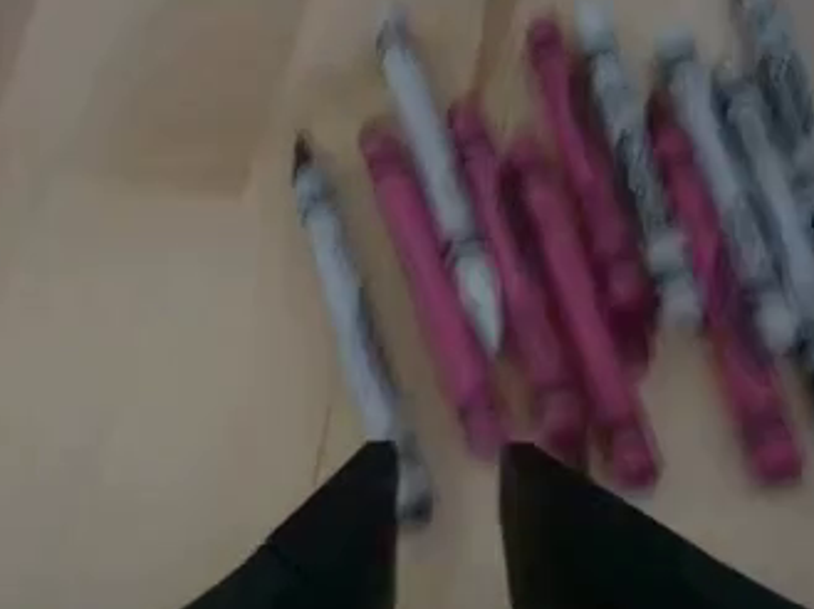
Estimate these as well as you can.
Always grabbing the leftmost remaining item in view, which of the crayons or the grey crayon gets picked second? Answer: the crayons
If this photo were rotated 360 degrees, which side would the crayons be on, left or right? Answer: right
